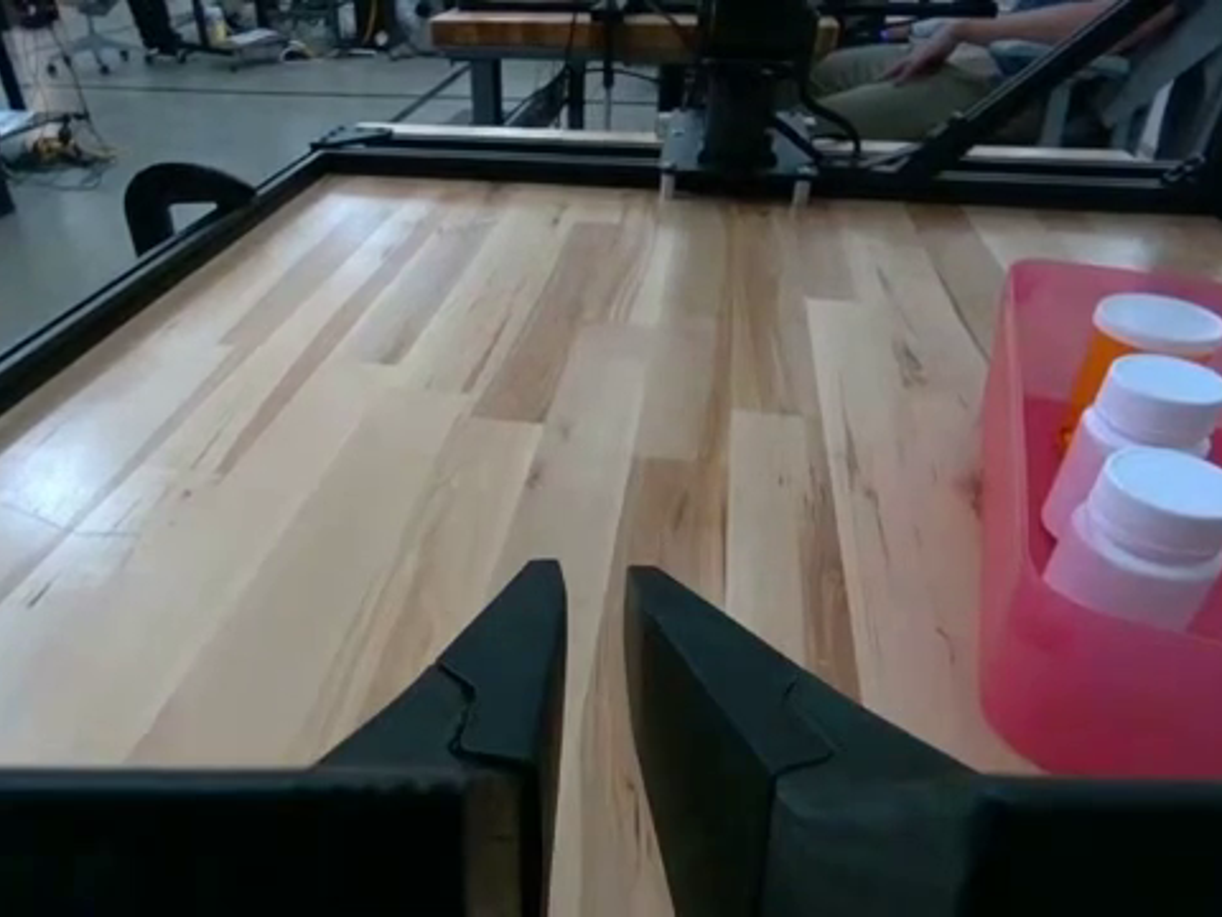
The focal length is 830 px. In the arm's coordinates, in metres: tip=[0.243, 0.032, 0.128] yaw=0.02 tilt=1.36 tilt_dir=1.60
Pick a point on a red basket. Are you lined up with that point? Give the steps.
Red basket: pixel (1118, 699)
Where the gripper would land if lowered straight down: below the image
Gap right in the image ≈ 0.143 m
Gap up in the image ≈ 0.069 m
Image right, in the arm's axes = (cos(yaw), sin(yaw)) = (cos(0.02), sin(0.02)) = (1.000, 0.020)
Image up, in the arm's axes = (-sin(yaw), cos(yaw)) = (-0.020, 1.000)
Move = gap right × image right + gap up × image up = 0.143 × (1.000, 0.020) + 0.069 × (-0.020, 1.000) = (0.142, 0.072) m
Goal = tip + move = (0.243, 0.032) + (0.142, 0.072) = (0.385, 0.104) m
Length of the move = √(0.142² + 0.072²) = 0.159 m
Lined up (within 0.02 m)? 0.159 ≥ 0.02, so no
